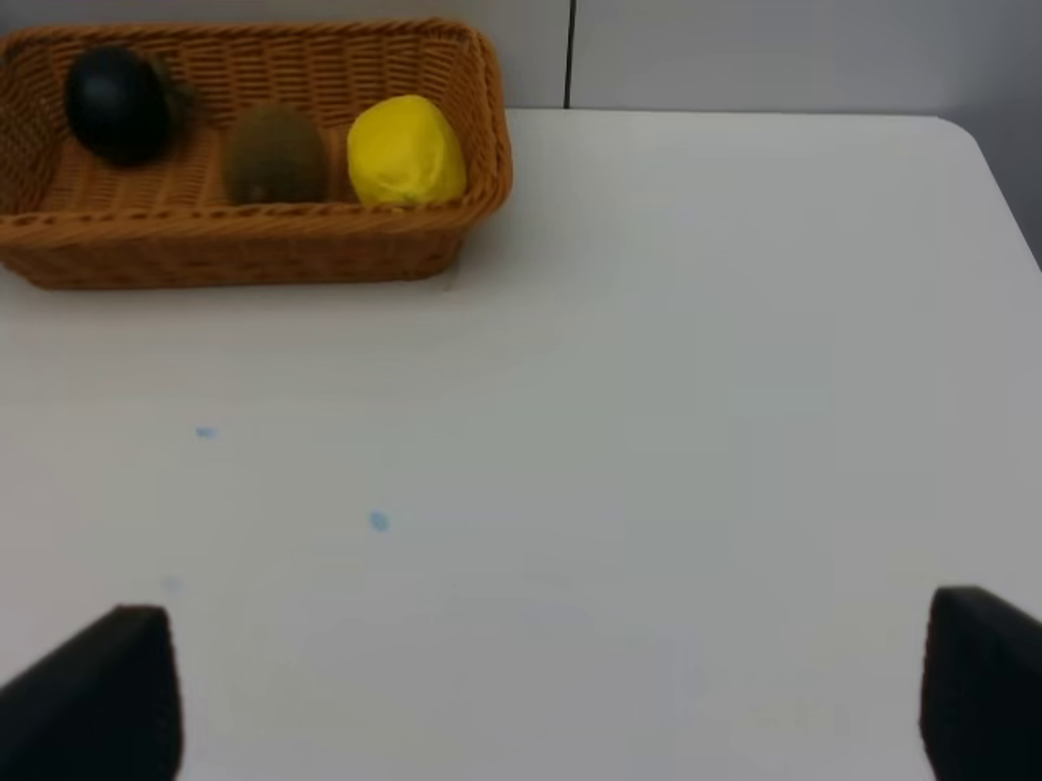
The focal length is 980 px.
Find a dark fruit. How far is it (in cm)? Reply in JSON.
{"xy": [118, 96], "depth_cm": 55.3}
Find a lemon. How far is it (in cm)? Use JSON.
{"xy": [402, 145], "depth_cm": 51.0}
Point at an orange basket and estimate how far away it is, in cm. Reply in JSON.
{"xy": [85, 223], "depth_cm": 47.3}
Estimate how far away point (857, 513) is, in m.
0.45
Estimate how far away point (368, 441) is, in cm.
46.9
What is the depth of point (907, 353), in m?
0.52
